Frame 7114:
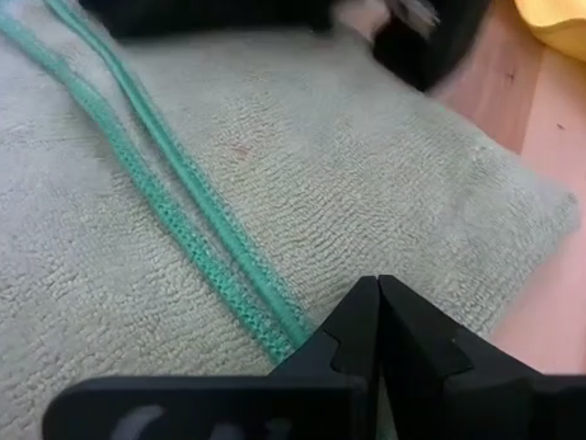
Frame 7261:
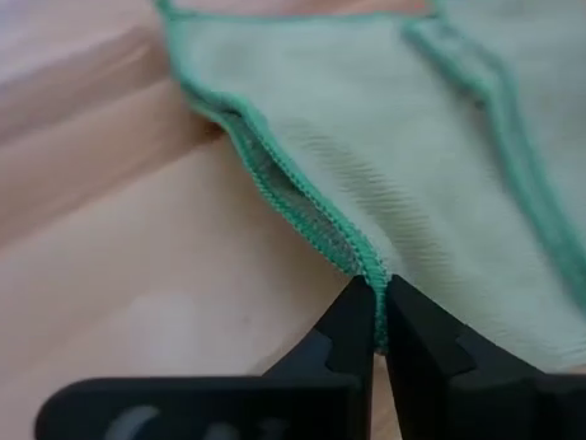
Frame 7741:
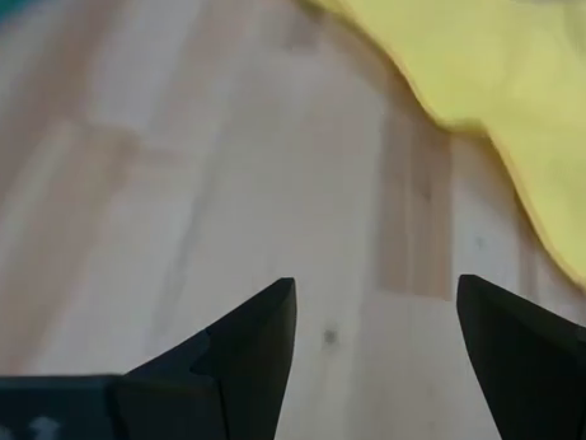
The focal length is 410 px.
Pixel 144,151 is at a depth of 23.5 centimetres.
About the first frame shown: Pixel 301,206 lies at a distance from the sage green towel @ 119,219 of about 4.9 centimetres.
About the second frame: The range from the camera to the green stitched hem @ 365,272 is 10.4 centimetres.
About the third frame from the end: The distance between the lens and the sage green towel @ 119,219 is 11.3 centimetres.
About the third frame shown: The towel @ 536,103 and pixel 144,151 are 23.9 centimetres apart.
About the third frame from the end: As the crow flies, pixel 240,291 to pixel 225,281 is 0.5 centimetres.
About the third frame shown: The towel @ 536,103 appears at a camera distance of 24.7 centimetres.
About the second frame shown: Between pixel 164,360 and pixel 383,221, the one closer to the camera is pixel 164,360.
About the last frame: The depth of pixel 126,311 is 19.3 centimetres.
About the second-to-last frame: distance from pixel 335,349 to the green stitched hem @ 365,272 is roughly 4.1 centimetres
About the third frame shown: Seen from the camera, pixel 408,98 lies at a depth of 25.3 centimetres.
